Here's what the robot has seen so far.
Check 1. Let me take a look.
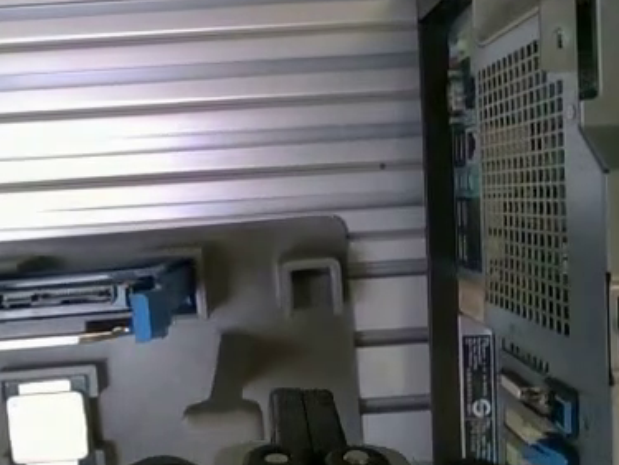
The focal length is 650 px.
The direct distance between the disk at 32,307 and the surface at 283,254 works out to eighteen centimetres.
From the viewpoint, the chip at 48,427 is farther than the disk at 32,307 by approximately thirteen centimetres.
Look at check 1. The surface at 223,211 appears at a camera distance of thirty-seven centimetres.
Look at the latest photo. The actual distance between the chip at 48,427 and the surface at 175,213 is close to fourteen centimetres.
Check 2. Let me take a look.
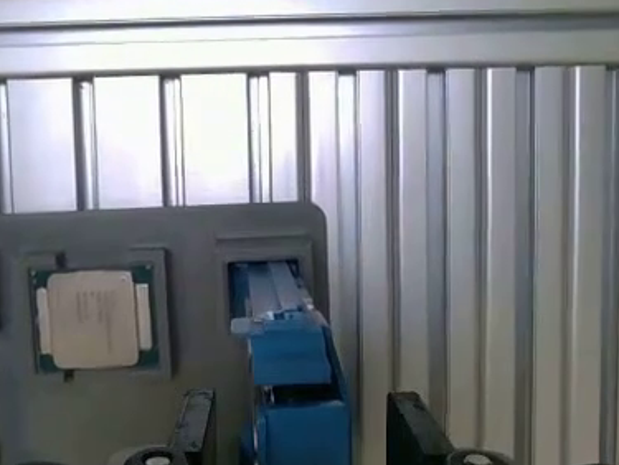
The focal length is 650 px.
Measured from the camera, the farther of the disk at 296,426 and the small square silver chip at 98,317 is the small square silver chip.
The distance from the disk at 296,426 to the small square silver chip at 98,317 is sixteen centimetres.
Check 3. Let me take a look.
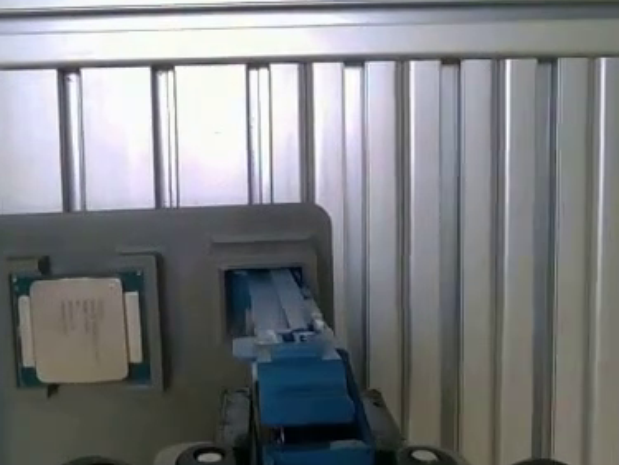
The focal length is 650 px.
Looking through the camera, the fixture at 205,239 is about twenty-six centimetres away.
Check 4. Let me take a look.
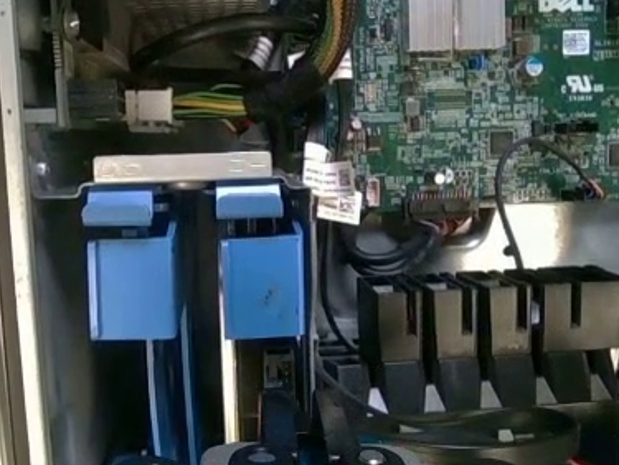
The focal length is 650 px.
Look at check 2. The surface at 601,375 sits thirty-one centimetres from the camera.
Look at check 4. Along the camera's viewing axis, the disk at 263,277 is seventeen centimetres out.
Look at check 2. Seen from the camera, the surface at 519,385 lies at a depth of thirty-one centimetres.
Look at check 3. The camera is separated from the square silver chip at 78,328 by twenty-five centimetres.
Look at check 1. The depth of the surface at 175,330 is thirty-six centimetres.
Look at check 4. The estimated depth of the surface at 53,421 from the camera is sixteen centimetres.
